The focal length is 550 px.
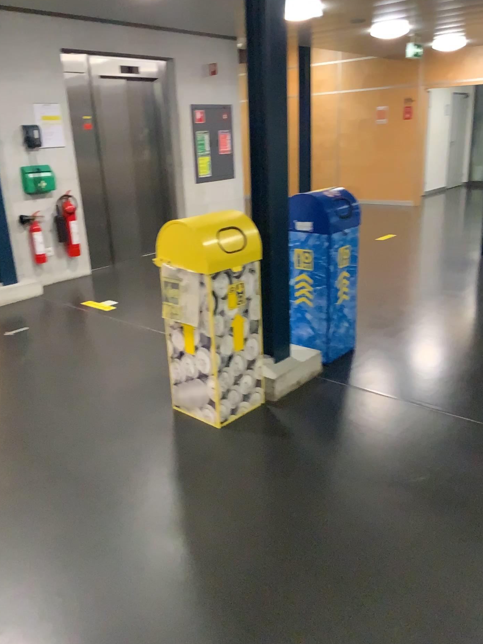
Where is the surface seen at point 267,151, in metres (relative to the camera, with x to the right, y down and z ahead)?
(0.14, -0.93, 2.99)

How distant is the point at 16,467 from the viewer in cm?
257

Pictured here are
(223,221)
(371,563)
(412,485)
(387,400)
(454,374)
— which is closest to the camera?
(371,563)

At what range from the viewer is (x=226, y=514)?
2.21 metres

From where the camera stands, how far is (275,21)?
111 inches

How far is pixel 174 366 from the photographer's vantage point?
2.95 m

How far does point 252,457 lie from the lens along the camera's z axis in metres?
2.59

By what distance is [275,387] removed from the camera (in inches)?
124

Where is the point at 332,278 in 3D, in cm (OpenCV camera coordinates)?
(57, -27, 343)

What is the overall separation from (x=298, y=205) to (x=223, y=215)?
850 mm

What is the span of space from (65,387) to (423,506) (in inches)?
85.7

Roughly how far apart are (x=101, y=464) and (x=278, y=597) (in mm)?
1105

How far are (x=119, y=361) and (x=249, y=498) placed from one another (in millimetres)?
1739

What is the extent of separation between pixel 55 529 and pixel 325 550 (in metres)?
1.04

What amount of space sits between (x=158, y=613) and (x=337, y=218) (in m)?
2.35

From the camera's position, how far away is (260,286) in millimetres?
3146

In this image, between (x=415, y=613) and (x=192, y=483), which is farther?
(x=192, y=483)

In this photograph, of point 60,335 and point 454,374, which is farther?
point 60,335

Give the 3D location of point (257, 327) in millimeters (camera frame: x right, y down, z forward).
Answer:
(86, 30, 2985)

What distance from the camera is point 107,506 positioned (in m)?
2.28

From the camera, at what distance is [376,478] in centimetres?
239

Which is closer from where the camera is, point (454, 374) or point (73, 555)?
point (73, 555)

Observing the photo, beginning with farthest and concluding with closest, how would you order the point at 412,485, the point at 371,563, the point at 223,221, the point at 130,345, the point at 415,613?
the point at 130,345 > the point at 223,221 > the point at 412,485 > the point at 371,563 > the point at 415,613
